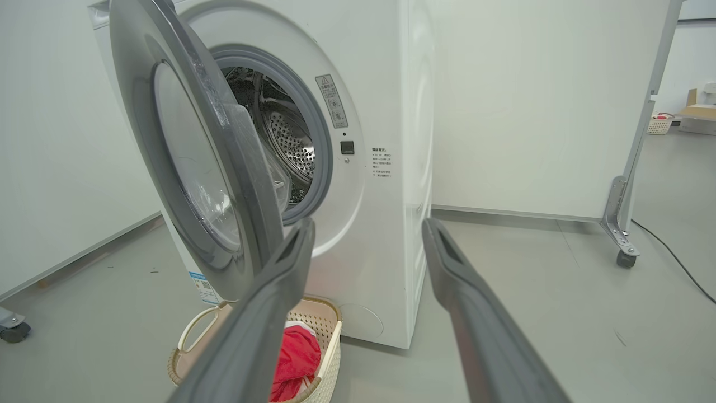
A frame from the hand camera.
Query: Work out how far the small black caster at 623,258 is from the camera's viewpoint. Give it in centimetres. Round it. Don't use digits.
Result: Seventy-seven centimetres.
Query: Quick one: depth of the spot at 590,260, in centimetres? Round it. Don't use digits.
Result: Eighty-two centimetres.
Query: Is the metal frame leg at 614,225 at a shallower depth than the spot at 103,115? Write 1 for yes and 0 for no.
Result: 1
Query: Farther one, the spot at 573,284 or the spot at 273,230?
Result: The spot at 573,284.
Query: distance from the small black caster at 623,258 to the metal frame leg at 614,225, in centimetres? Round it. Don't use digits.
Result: Sixteen centimetres.
